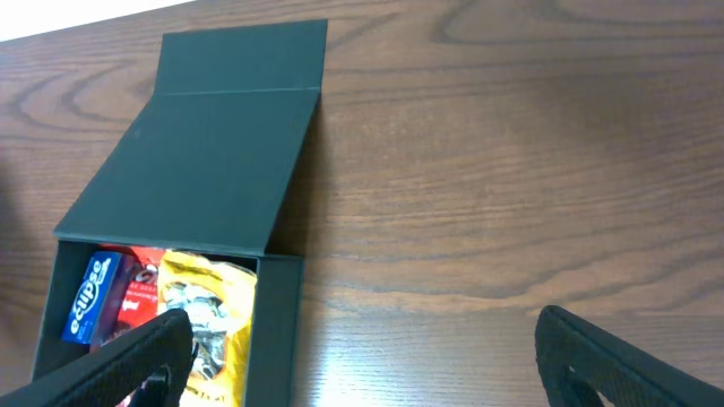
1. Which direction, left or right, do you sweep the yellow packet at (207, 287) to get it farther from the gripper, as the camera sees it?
Left
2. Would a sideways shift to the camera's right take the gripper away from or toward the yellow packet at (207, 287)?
Away from
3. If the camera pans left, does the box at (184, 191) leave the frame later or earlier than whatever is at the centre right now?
Later
